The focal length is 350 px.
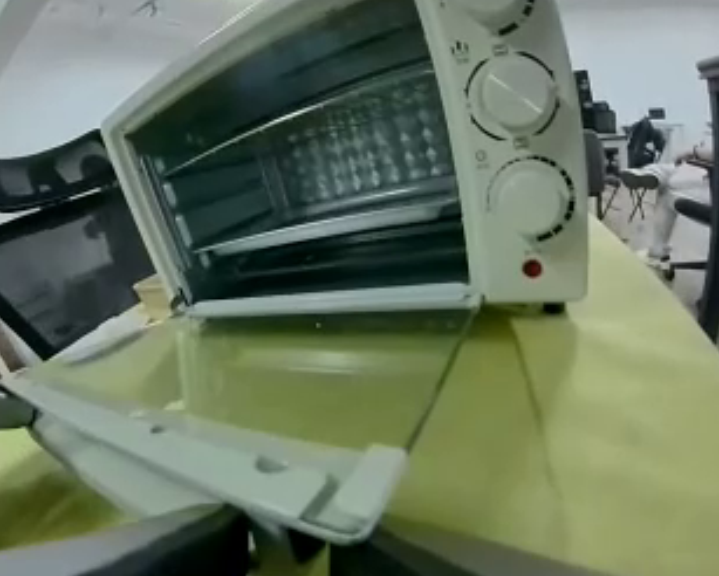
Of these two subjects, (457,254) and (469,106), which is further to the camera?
(457,254)

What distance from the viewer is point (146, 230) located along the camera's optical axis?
358 millimetres

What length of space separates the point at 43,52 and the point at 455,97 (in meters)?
3.784

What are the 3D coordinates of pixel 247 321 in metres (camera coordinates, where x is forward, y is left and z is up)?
(0.396, 0.131, -0.039)

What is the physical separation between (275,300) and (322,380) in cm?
12.0

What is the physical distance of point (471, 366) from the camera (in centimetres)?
23.1

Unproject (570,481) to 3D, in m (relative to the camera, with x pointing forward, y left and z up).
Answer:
(0.134, -0.096, -0.081)

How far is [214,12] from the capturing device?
3349 mm

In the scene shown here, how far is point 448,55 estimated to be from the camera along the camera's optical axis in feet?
0.658

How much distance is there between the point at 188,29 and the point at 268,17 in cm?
465.8

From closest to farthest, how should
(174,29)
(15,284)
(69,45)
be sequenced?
(15,284), (69,45), (174,29)

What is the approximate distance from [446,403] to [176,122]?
0.372m

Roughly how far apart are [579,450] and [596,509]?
33 millimetres

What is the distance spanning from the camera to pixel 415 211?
0.969ft

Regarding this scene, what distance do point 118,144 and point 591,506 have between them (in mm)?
483

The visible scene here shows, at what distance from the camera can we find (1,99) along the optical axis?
5.639 ft

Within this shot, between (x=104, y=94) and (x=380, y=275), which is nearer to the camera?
(x=380, y=275)

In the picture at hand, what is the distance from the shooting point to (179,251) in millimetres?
388

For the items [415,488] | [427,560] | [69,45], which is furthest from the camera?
[69,45]

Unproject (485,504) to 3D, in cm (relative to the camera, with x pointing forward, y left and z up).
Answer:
(13.4, -5.8, -9.0)

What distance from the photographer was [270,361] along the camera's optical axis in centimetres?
29.3

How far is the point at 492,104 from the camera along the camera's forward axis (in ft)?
0.643
